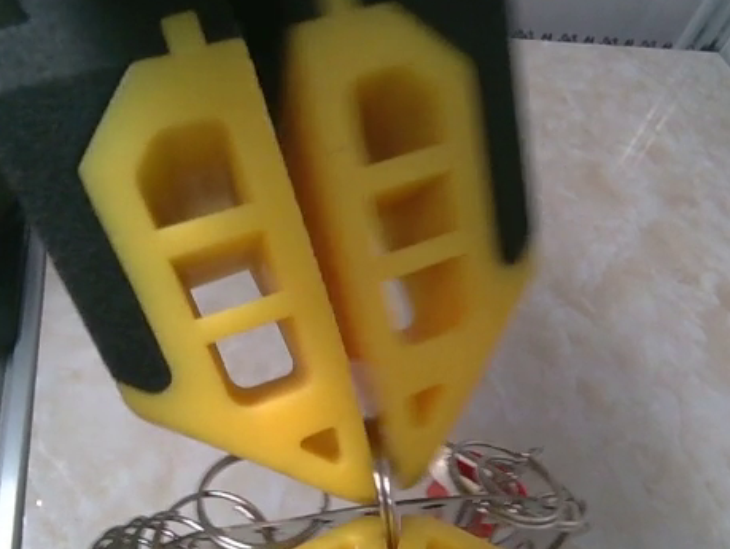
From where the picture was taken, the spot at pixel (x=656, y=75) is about 68.3 cm away.
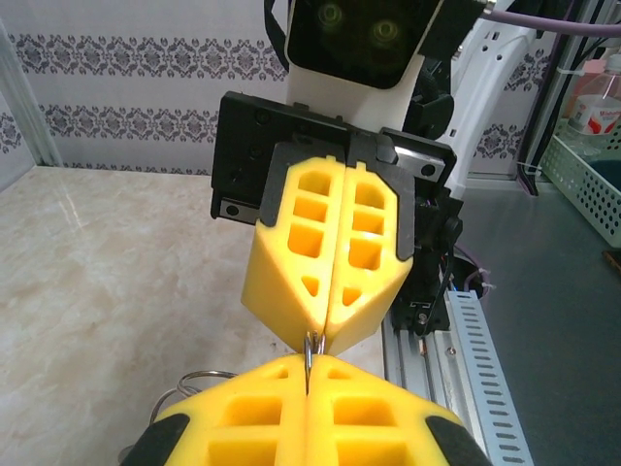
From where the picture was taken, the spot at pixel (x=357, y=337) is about 12.0 cm away.
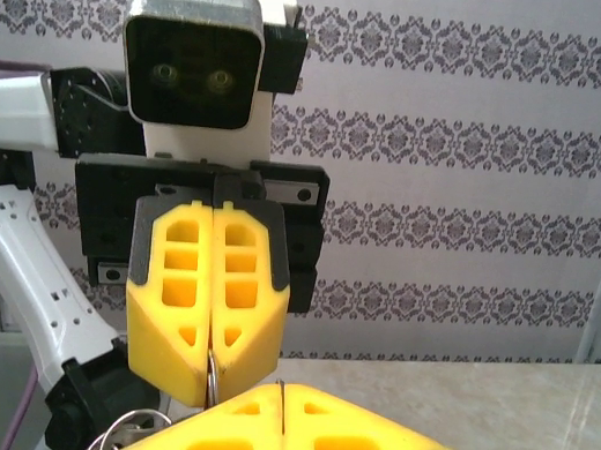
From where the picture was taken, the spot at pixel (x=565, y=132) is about 71.7 cm away.
